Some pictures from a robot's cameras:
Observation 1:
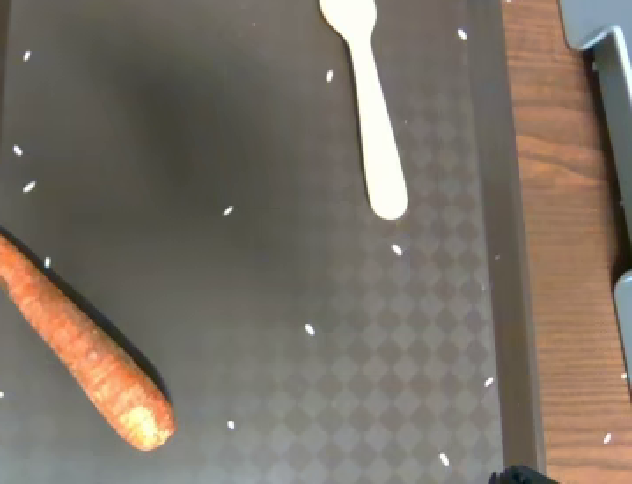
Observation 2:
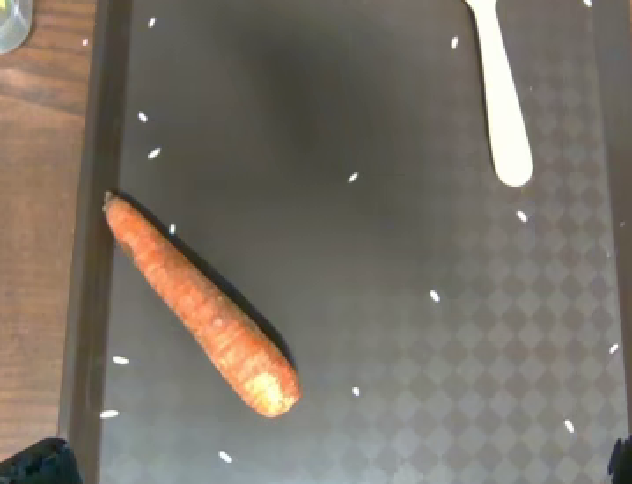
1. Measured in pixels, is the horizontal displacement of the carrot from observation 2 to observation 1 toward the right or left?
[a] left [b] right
[a] left
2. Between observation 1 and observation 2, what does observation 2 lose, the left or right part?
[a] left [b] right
[b] right
